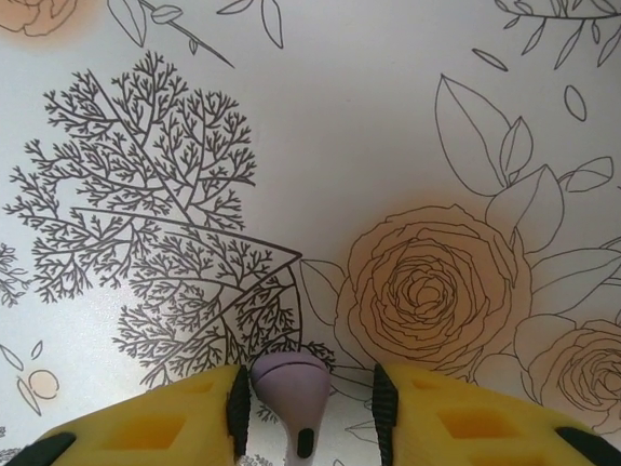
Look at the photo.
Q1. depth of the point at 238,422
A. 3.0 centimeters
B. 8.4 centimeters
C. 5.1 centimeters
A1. B

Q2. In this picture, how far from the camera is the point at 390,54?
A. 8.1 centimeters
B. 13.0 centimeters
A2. A

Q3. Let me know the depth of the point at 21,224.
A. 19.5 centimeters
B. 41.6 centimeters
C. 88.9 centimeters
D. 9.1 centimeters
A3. D

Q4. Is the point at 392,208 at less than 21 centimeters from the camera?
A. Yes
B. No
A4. A

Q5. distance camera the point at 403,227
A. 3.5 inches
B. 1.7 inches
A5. A

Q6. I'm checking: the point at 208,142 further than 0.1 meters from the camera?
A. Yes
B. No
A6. B

